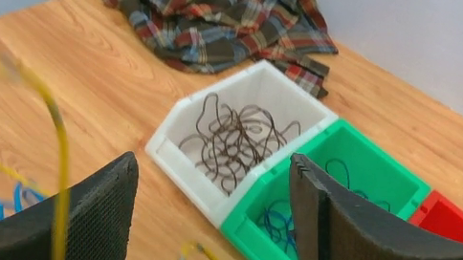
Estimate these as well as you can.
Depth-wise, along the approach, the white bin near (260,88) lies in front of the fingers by 27.3 centimetres.
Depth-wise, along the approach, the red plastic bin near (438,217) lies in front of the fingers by 10.4 centimetres.
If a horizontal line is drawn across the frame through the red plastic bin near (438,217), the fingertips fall above it.
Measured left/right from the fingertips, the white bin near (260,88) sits 4.3 centimetres right.
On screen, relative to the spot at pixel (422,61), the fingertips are lower.
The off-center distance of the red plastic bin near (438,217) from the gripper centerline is 21.6 centimetres right.
